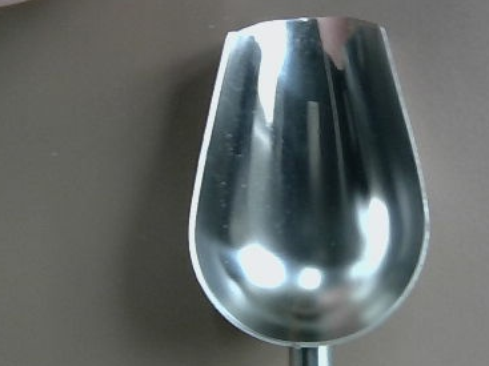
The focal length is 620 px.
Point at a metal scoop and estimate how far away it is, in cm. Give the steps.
Pixel: (308, 221)
Endpoints: (191, 252), (424, 252)
Size in the image = 424 - 191 = 233 px
Physical size ≈ 10.5 cm
Distance from the camera = focal length × physical size / size in the image = 620 × 10.5 / 233 = 27.9 cm
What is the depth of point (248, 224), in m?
0.278
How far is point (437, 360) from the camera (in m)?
0.290
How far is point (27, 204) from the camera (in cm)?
31.7
